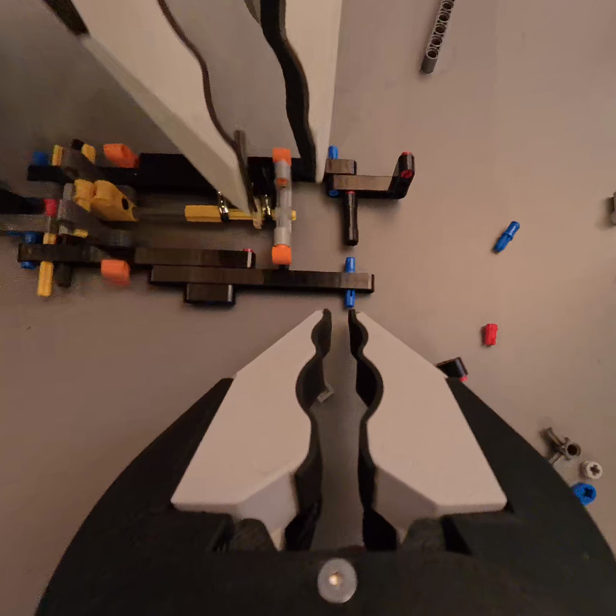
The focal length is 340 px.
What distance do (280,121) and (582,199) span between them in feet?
0.54

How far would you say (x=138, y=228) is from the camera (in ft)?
0.59

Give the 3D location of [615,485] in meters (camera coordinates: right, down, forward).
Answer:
(0.142, 0.082, 0.134)

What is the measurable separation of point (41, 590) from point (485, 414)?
187 millimetres

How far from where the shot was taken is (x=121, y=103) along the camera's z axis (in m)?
0.20

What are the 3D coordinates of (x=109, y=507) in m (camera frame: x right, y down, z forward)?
(-0.036, 0.037, 0.063)

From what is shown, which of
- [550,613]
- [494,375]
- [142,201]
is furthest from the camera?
[142,201]

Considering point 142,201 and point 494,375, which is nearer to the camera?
point 494,375

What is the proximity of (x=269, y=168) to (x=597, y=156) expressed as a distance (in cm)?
17.6

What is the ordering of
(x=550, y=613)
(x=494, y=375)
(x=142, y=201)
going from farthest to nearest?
1. (x=142, y=201)
2. (x=494, y=375)
3. (x=550, y=613)

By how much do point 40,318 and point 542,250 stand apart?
9.62 inches

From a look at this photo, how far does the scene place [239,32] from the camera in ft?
0.68

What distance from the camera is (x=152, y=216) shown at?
6.73 inches

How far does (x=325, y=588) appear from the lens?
0.147 ft

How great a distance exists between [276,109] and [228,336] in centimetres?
12.3

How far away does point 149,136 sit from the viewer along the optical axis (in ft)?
0.63

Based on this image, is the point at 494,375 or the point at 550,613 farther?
the point at 494,375

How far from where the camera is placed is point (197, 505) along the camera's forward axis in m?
0.06

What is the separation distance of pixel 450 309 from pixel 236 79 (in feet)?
0.54

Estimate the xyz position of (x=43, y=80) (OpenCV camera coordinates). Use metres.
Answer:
(-0.133, -0.113, 0.204)

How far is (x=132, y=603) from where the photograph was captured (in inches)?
1.77

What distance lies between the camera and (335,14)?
11.3cm
